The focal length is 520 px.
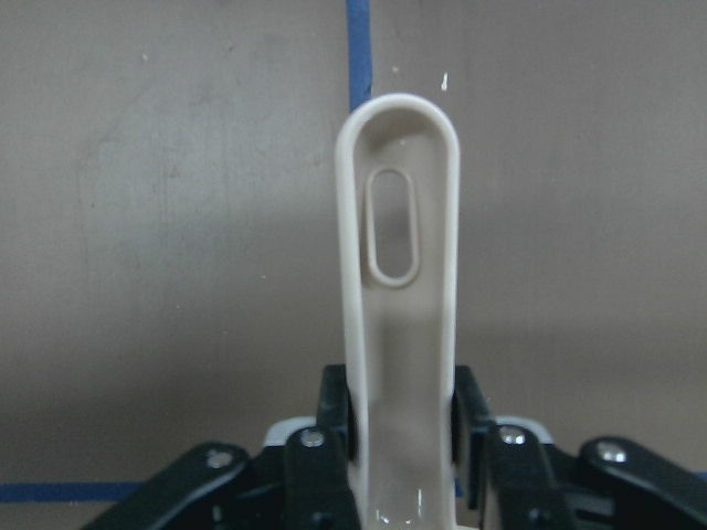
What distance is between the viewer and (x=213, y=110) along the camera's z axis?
235mm

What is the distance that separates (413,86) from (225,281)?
0.124 meters

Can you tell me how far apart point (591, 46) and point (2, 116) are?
0.887 feet

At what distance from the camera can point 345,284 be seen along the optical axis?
129mm

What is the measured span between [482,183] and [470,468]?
0.483 feet

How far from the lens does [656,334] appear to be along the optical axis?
245mm

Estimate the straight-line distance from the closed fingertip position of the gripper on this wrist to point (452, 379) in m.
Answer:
0.027

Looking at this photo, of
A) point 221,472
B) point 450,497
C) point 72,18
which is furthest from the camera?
point 72,18

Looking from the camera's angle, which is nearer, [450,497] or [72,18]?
[450,497]

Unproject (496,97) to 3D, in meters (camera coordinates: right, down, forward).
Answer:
(0.061, -0.076, 0.237)

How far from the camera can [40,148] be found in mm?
235

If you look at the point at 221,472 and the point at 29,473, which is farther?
the point at 29,473

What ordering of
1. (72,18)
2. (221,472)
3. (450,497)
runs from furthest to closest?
1. (72,18)
2. (450,497)
3. (221,472)

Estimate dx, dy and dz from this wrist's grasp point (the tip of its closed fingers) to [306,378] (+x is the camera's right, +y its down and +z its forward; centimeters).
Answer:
(-3.8, 1.6, 8.6)

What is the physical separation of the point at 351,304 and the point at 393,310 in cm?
1.9

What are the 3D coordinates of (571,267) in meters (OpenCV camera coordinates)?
(0.098, 0.002, 0.243)

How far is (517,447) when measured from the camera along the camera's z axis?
104 millimetres

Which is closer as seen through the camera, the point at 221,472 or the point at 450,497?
the point at 221,472

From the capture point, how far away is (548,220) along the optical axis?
0.241 meters

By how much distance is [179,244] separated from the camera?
0.239 m

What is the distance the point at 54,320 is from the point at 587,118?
0.265 metres

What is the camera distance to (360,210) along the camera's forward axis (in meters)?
0.136

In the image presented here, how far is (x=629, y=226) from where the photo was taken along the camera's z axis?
0.242m

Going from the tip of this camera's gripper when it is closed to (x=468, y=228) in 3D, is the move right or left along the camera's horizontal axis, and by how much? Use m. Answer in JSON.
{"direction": "right", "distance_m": 0.038}

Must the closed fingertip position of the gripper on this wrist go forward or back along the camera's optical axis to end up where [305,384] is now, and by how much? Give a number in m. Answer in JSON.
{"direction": "forward", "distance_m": 0.086}

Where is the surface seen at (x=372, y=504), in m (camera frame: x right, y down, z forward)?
(0.003, 0.073, 0.156)

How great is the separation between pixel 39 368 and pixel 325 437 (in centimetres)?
19.6
